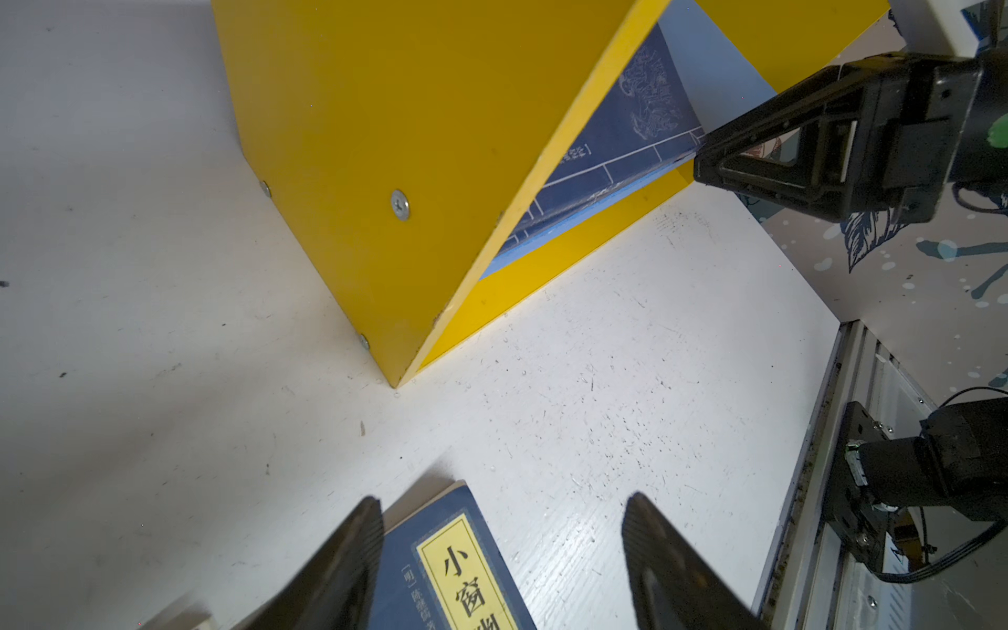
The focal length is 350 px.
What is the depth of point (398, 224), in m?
0.14
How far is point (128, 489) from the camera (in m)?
0.17
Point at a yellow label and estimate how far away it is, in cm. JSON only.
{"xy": [467, 589], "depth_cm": 19.6}
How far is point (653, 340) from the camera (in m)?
0.37
